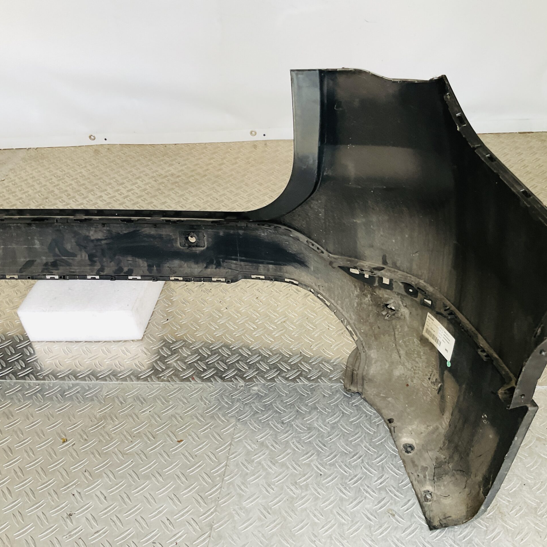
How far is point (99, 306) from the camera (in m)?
1.353
